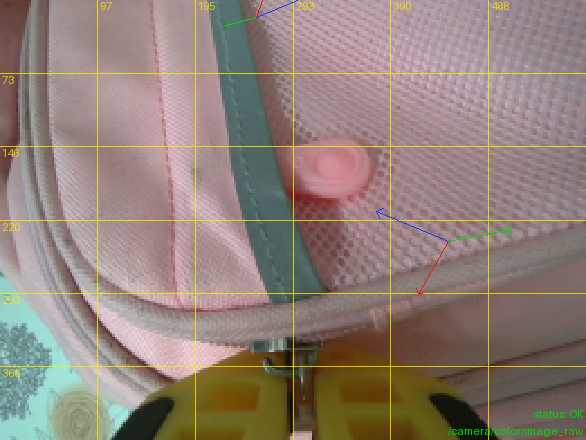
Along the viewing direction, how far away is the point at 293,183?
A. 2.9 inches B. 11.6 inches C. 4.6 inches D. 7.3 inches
A
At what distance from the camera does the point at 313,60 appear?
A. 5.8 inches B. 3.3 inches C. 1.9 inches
B
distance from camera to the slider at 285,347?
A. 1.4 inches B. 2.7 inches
B
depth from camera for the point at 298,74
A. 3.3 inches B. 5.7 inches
A
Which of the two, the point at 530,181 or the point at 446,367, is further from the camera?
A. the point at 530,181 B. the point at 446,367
B
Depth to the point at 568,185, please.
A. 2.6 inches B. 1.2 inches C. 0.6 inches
A
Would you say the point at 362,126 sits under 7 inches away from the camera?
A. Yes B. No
A
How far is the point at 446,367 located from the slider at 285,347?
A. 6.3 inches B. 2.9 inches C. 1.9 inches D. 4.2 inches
C
